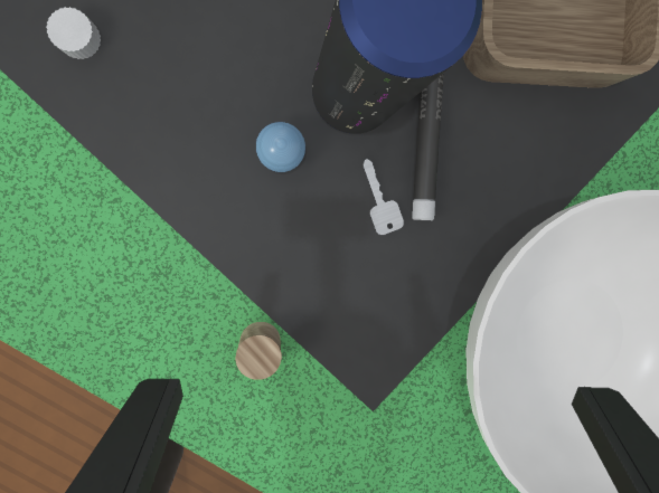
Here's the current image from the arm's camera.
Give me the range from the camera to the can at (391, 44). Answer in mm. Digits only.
168
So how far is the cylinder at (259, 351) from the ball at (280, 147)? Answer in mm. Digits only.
117
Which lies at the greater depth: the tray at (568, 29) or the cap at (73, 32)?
tray
